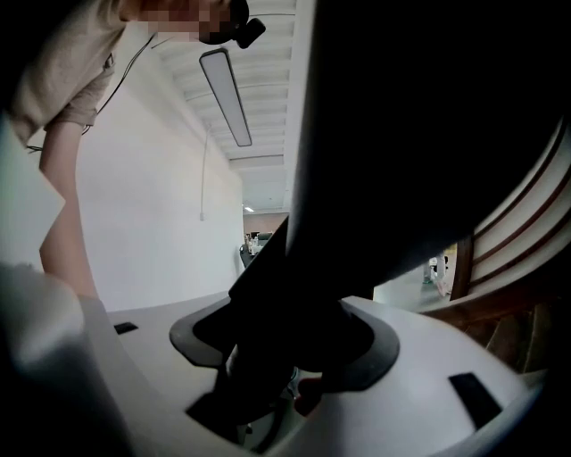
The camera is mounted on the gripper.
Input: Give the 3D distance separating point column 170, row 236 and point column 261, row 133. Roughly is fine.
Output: 1.9 metres.
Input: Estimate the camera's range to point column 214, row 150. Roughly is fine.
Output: 1.8 metres.
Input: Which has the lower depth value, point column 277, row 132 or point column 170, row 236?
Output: Point column 170, row 236.
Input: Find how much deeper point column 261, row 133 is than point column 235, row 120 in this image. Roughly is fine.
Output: 0.7 metres.
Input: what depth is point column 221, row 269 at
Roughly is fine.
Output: 2.1 metres.
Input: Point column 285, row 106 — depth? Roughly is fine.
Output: 1.3 metres.
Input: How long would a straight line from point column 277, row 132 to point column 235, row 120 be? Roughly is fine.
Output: 0.9 metres.
